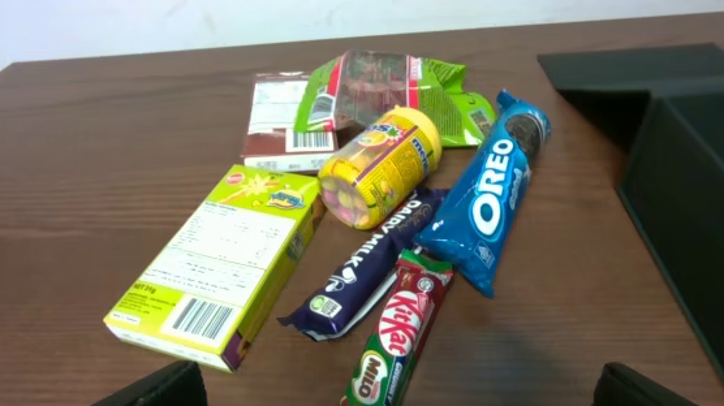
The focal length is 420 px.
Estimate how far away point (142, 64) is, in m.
0.552
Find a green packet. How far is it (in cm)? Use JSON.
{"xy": [370, 82], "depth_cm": 39.6}
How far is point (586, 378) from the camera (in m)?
0.224
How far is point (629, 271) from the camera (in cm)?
27.0
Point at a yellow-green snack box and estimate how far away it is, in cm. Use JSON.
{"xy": [190, 311], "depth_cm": 23.9}
